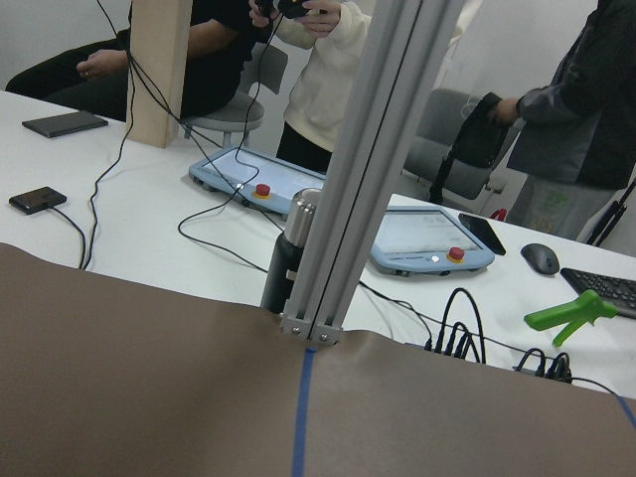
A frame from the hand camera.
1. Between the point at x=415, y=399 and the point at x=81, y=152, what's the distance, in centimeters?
83.3
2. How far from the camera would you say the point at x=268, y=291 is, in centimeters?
55.6
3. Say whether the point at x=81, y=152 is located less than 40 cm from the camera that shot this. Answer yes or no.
no
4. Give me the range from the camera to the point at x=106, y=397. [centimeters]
39.4
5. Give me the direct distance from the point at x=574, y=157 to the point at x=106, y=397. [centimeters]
140.5
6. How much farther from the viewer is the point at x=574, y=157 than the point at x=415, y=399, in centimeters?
88.1
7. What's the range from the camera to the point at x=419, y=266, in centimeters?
86.0
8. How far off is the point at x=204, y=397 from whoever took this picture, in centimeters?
41.9
